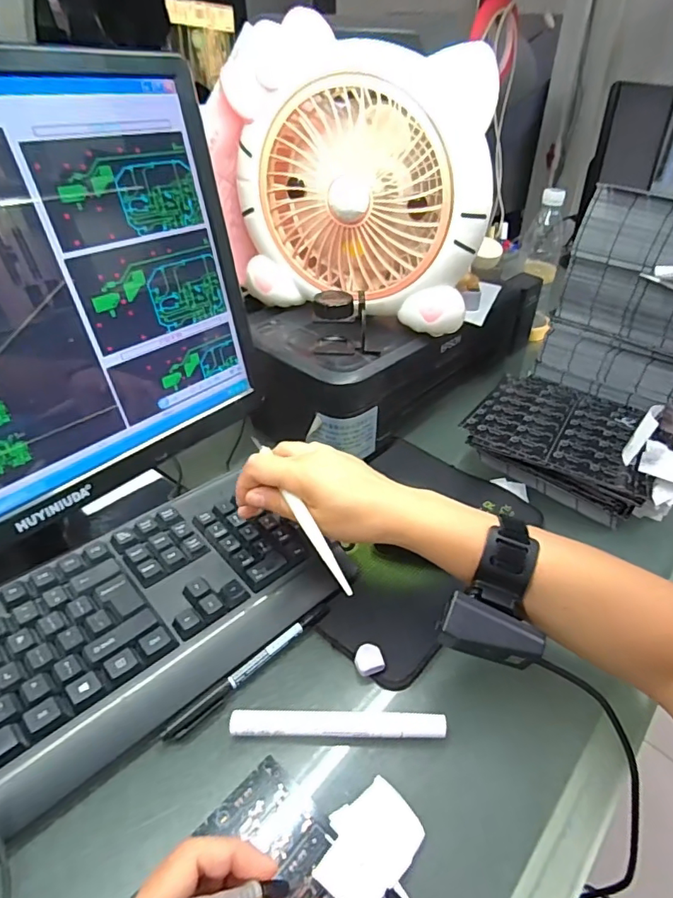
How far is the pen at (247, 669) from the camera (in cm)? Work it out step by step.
Edges: (163, 740), (326, 607)
Real size across the line of sight ~ 15.7 cm
Size in pixels = sqrt((326 - 163)**2 + (740 - 607)**2) = 210 px
Focal length ~ 500 px
Distance = focal length * real size / size in pixels = 500 * 15.7 / 210 = 37.4 cm
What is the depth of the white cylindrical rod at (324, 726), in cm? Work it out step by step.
Edges: (229, 725), (446, 727)
Real size across the line of sight ~ 14.8 cm
Size in pixels = sqrt((446 - 229)**2 + (727 - 725)**2) = 217 px
Distance = focal length * real size / size in pixels = 500 * 14.8 / 217 = 34.1 cm
